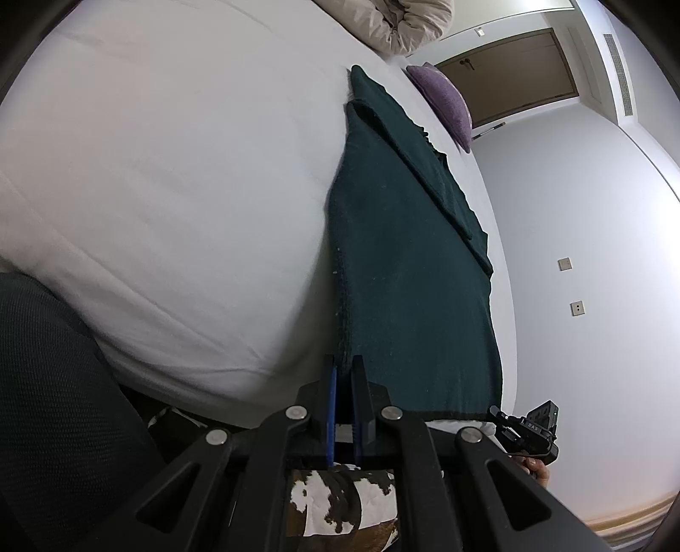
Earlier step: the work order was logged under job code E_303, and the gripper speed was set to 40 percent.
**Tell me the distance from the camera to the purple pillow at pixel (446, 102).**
0.750 metres

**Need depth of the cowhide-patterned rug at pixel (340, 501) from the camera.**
0.204 metres

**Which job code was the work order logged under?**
Job code E_303

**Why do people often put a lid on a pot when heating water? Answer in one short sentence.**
A lid traps heat, so the water boils faster.

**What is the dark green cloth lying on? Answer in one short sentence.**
It is lying on a bed with a pale sheet.

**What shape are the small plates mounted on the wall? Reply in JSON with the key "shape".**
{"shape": "square"}

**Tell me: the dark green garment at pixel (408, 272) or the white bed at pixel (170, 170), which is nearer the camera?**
the white bed

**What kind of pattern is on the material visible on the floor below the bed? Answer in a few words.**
Irregular brown and white patches

